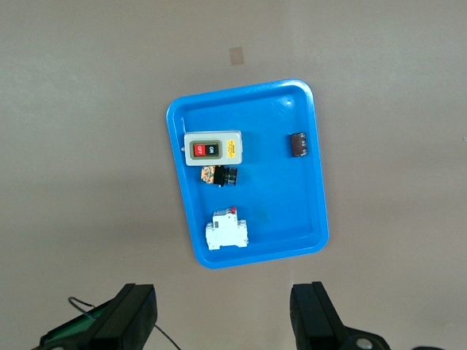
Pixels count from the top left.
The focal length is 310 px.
Query: Quick check: fingertips to the blue tray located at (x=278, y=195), along the approach axis, how far?
Result: 44.2 cm more.
Query: Please say if the blue tray is on the left or right of the tool.
Result: Right, judging by the image.
